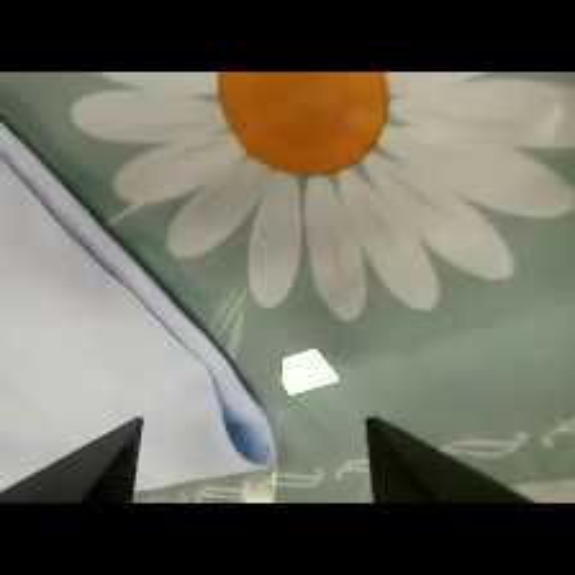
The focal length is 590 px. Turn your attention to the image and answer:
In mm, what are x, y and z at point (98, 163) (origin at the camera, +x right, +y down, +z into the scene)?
(-44, -46, 173)

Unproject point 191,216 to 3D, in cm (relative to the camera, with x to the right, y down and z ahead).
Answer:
(-1.7, -3.0, 17.5)

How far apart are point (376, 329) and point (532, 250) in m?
0.050

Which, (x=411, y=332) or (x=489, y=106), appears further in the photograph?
(x=411, y=332)

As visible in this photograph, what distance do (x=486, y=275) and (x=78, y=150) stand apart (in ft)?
0.396

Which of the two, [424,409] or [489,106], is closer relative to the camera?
[489,106]

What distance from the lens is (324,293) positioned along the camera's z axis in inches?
7.02

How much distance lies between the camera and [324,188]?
0.157m

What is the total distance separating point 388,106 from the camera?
5.45 inches

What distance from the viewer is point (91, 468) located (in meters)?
0.150

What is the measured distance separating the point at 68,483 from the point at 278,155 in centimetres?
9.8

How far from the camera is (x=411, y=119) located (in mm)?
139

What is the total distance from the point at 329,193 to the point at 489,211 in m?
0.040

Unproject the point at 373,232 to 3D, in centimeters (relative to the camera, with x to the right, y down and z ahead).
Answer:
(3.4, -2.4, 16.1)

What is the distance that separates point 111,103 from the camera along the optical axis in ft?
0.522

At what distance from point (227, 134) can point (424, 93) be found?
1.98 inches

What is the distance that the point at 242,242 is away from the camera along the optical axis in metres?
0.175

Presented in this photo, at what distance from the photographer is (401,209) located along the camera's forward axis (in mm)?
154

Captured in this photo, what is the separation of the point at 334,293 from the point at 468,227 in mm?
43

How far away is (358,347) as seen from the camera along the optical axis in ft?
0.616
